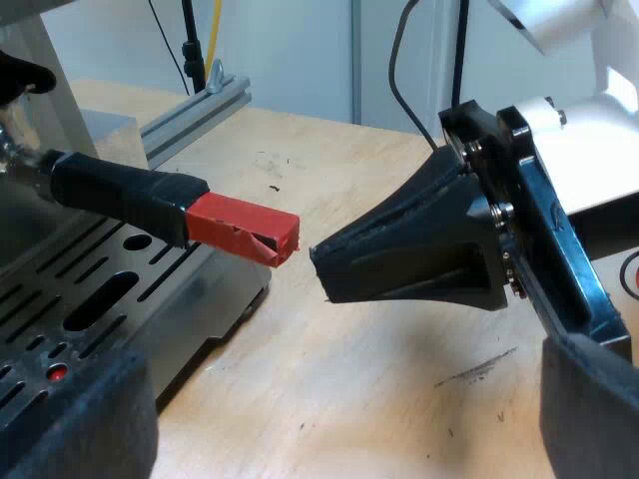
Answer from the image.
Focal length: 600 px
Operator: From the camera, how far is the pale wooden table at (399,398)? Roughly is fine.
Robot: 37 cm
Operator: Compute the depth of the espresso machine at (30,231) in camera coordinates. Roughly is fine.
Robot: 40 cm
Operator: How far does the camera sit from the slotted drip tray at (90,299)? Roughly is fine.
Robot: 36 cm
